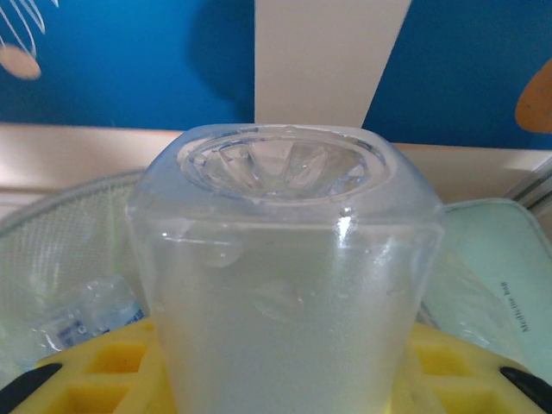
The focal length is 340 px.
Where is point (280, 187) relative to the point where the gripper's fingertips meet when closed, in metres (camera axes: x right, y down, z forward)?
(0.001, -0.040, 0.026)

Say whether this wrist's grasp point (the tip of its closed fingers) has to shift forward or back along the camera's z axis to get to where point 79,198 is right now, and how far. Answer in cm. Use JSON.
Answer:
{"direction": "forward", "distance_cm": 9.5}

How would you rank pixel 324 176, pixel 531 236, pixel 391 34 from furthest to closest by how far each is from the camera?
pixel 531 236, pixel 391 34, pixel 324 176

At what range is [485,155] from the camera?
16.68 inches

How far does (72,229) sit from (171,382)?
0.561ft

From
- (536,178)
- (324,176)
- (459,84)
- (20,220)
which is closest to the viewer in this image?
(324,176)

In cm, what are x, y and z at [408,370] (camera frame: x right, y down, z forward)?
(2.5, 3.1, 6.3)

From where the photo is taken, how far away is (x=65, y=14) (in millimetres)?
278

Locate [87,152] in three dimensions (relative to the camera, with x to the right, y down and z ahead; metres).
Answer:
(-0.242, -0.071, 0.436)

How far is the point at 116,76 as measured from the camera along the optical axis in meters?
0.332

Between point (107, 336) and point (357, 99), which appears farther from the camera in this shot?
point (357, 99)

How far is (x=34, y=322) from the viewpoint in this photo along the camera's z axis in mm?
174

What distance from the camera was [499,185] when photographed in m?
0.479

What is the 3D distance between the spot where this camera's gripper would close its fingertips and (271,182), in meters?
0.050

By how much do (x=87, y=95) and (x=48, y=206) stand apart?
221 mm

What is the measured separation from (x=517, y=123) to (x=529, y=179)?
0.129m

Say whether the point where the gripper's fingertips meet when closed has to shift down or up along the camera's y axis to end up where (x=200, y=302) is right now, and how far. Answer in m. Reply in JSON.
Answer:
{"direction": "up", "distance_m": 0.018}

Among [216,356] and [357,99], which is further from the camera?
[357,99]

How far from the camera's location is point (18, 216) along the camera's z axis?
177 mm

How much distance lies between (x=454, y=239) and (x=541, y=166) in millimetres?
174

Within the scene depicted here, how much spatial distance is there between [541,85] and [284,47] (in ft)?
0.834

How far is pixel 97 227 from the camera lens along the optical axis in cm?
20.4

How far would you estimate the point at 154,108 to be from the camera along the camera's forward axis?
1.208ft

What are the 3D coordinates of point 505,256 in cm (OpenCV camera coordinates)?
(26.5, 5.7, 38.4)

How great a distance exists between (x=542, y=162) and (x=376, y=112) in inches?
9.87

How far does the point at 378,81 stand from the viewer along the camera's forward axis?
329 millimetres

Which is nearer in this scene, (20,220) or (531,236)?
(20,220)
